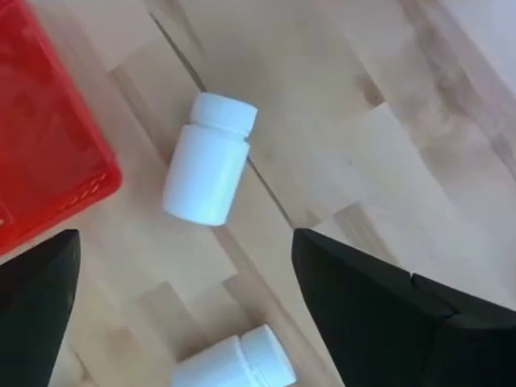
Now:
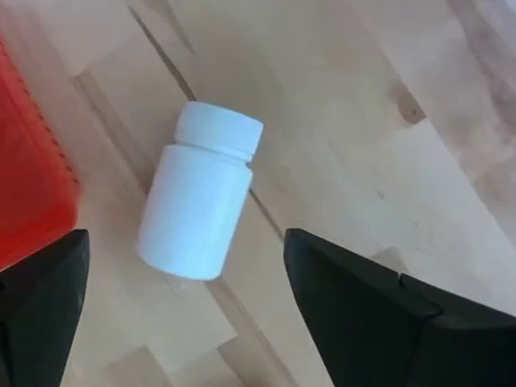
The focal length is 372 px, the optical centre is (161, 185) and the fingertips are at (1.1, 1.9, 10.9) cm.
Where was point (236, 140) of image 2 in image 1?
[237, 122]
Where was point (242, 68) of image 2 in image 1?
[241, 64]
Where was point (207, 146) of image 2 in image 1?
[216, 126]
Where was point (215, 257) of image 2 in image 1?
[221, 210]
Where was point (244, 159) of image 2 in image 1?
[243, 135]
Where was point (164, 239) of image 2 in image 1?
[184, 195]
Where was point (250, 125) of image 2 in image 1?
[247, 110]
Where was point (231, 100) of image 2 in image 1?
[233, 87]
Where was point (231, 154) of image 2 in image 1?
[233, 132]
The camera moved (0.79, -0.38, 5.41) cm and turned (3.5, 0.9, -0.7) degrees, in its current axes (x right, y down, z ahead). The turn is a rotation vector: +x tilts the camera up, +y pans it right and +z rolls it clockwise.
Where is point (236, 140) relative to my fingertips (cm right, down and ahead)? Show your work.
Same point in image 1: (237, 122)
Lens distortion: small
Without the rotation = (237, 122) rotated by (-3.5, -0.9, 0.7) degrees = (231, 146)
Parallax in y = 146 - 140 = 6 px, too small to triangulate
Depth ≈ 14.5 cm
Right of the camera = (x - centre x) * depth / focal length = (236 - 161) * 14.5 / 372 = 2.9 cm
Down from the camera = (y - centre y) * depth / focal length = (140 - 185) * 14.5 / 372 = -1.8 cm
From the fingertips = (right, down, depth) - fingertips = (2.9, -1.8, 14.5) - (1.1, 1.9, 10.9) = (1.8, -3.7, 3.6) cm
Between the fingers? no
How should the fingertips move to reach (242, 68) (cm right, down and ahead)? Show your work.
Same point in image 1: (241, 64)
Lens distortion: small
Without the rotation = (241, 64) rotated by (-3.5, -0.9, 0.7) degrees = (235, 90)
Parallax in y = 90 - 68 = 22 px
Pixels from centre = 90 - 185 = -95 px
Depth = (focal length * move down - pixels from centre * move ahead) / parallax = (372 * (-0.38) - (-95) * 5.41) / 22 = (-141.36 - (-513.95)) / 22 = 372.59 / 22 = 16.9 cm
Right of the camera = (x - centre x) * depth / focal length = (242 - 161) * 16.9 / 372 = 3.7 cm
Down from the camera = (y - centre y) * depth / focal length = (68 - 185) * 16.9 / 372 = -5.3 cm
From the fingertips = (right, down, depth) - fingertips = (3.7, -5.3, 16.9) - (1.1, 1.9, 10.9) = (2.6, -7.2, 6.0) cm
Between the fingers? no
